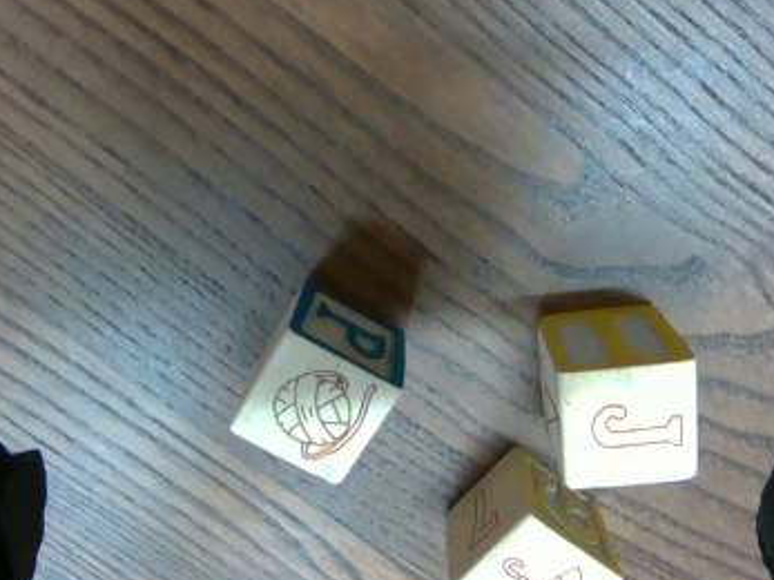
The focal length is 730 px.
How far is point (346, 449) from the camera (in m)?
0.166
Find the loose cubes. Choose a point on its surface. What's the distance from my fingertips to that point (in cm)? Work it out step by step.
Where the fingertips would meet: at (365, 488), depth ≈ 9.5 cm
Loose cubes: at (322, 395), depth ≈ 16.2 cm
Ahead = object depth - fingertip depth = 16.2 - 9.5 = 6.7 cm
Right of the fingertips ≈ -1.0 cm
Down from the fingertips ≈ 0.3 cm
Total distance = √(ahead² + right² + down²) = √(6.7² + (-1.0)² + 0.3²) = 6.8 cm
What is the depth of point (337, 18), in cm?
16.7
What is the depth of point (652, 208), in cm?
17.5
